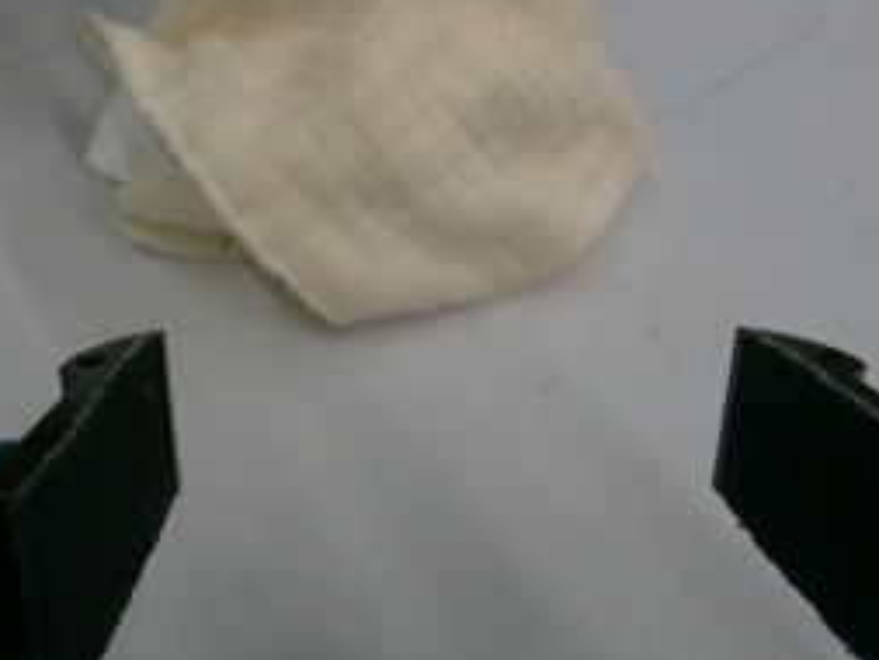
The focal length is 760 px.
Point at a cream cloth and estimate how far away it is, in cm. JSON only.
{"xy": [366, 74], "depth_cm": 17.5}
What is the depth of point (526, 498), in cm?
15.7
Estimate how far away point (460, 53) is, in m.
0.176
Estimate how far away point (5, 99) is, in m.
0.242
